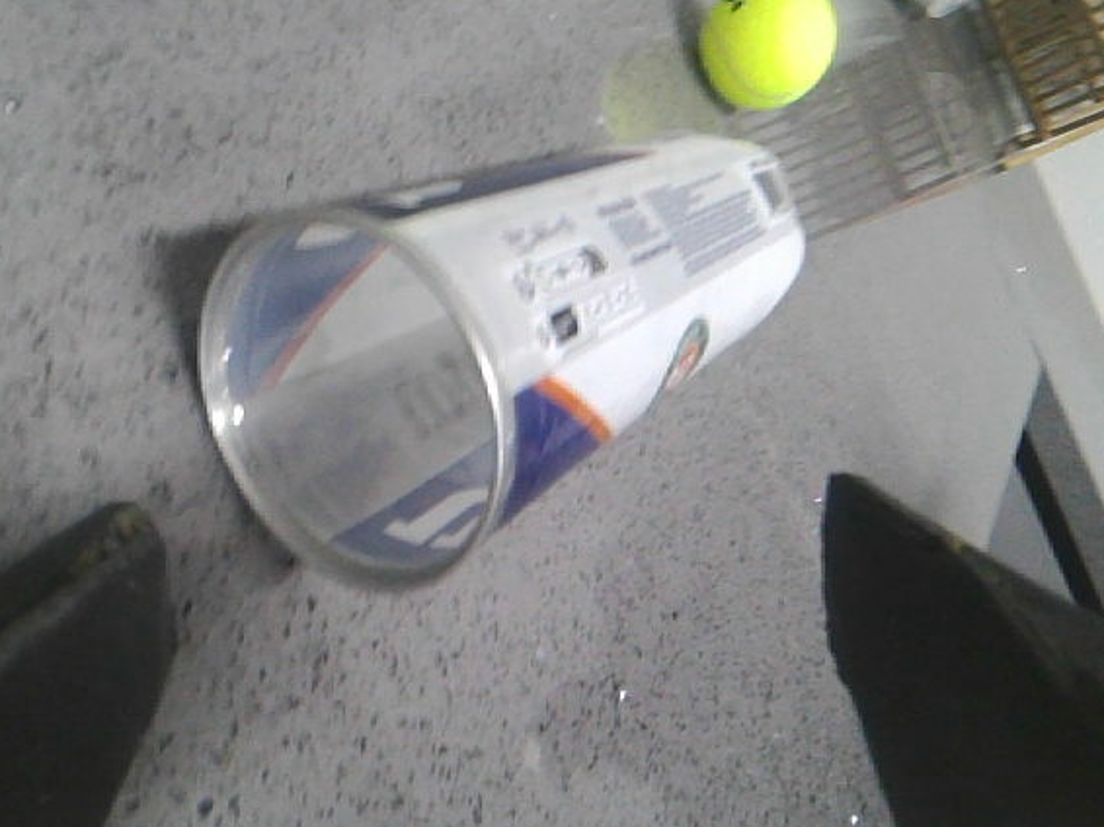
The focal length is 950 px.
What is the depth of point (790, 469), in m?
0.433
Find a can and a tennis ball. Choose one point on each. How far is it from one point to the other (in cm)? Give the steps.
Can: pixel (591, 313), depth ≈ 19.4 cm
Tennis ball: pixel (769, 36), depth ≈ 46.4 cm
Offset in the image plane ≈ 18.1 cm
Depth offset = 46.4 − 19.4 = 27.0 cm
Straight-line distance = √(offset in the image plane² + depth offset²) = √(18.1² + 27.0²) = 32.5 cm
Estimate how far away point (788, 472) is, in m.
0.429
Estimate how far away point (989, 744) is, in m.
0.076
